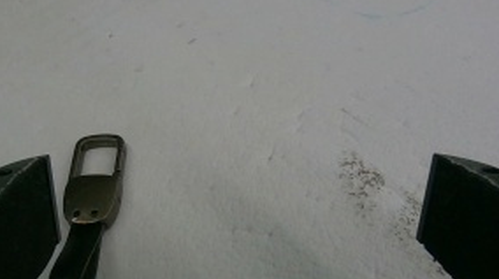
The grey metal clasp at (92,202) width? 22 millimetres
